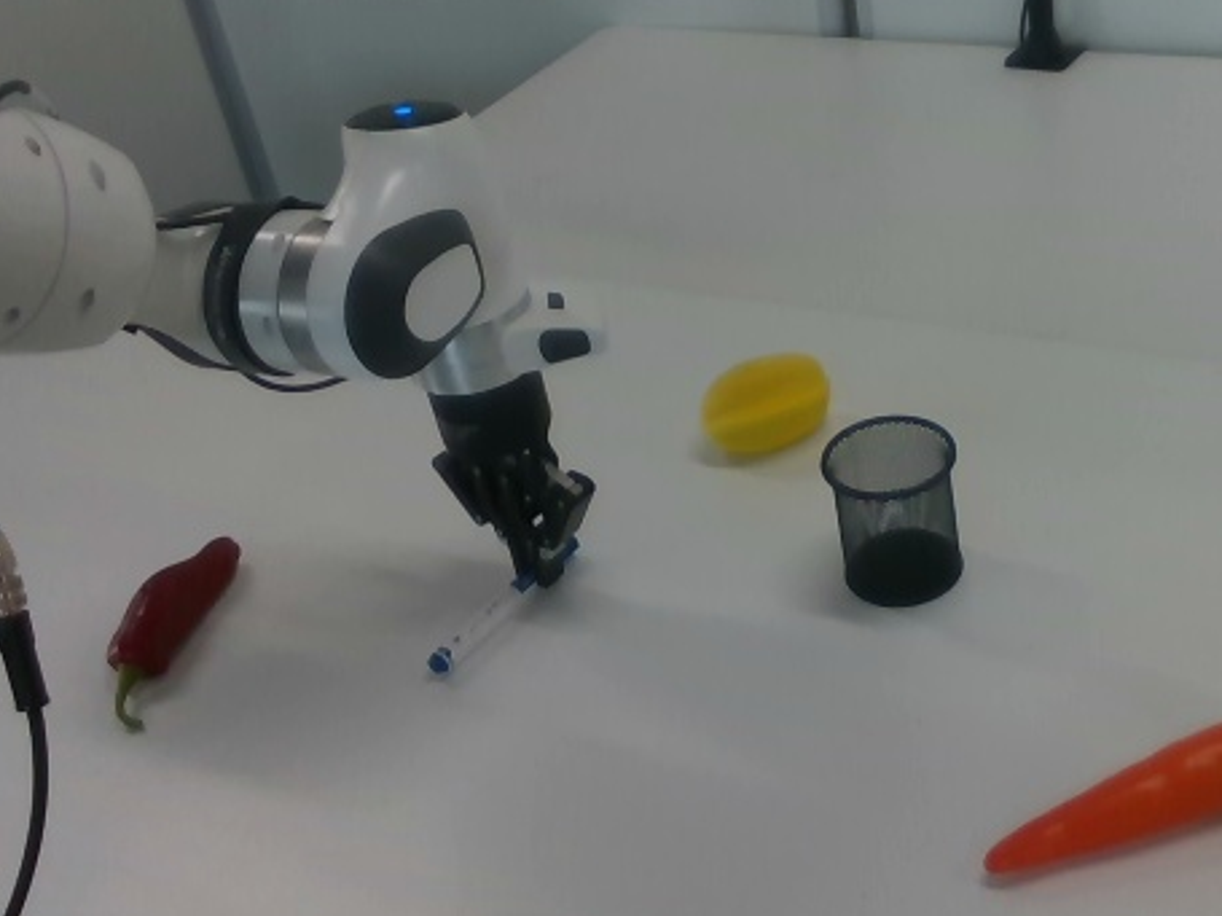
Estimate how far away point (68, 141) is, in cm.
70.7
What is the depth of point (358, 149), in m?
0.945
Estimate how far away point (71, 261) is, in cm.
69.2
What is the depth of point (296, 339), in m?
0.916
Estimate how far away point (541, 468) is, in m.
1.081
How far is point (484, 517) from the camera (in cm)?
114.6
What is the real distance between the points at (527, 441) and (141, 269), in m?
0.368
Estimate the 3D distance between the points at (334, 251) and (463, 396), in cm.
18.0
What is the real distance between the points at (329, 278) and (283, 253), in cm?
3.8
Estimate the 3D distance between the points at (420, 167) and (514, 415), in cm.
18.5
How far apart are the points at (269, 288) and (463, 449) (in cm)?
19.6
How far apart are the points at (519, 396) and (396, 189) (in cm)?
17.7
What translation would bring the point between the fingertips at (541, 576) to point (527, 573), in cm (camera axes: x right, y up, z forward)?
-0.9, 0.2, -0.2
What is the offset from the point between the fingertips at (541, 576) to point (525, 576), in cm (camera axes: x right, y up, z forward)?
-1.1, 0.0, -0.4
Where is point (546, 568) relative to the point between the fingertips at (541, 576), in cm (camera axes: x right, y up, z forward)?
0.8, 0.8, -2.3
